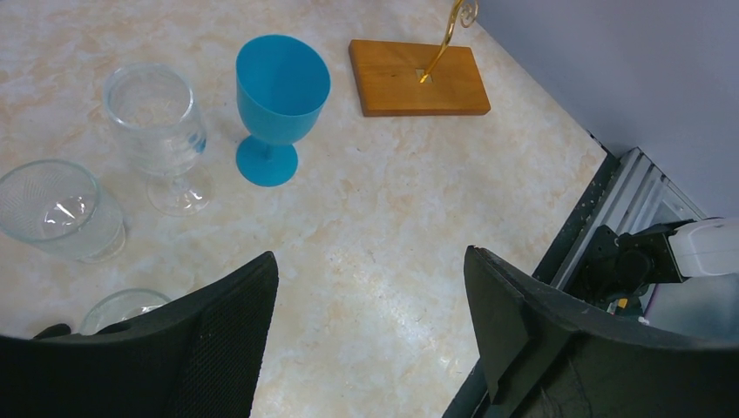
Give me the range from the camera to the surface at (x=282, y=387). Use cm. The range from the camera to the surface at (x=282, y=387) is 39.5 cm.
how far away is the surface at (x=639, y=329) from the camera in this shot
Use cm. Seen from the camera, the surface at (x=639, y=329) lies at a depth of 6.8 cm.
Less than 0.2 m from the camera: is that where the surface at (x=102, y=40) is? no
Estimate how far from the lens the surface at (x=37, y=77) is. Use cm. Looking through the camera, the surface at (x=37, y=77) is about 41.4 cm away.
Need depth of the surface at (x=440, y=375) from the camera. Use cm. Measured from the camera, the surface at (x=440, y=375) is 45.4 cm away.
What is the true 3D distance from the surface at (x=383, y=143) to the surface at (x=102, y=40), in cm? The surface at (x=383, y=143) and the surface at (x=102, y=40) sit about 36.9 cm from each other.
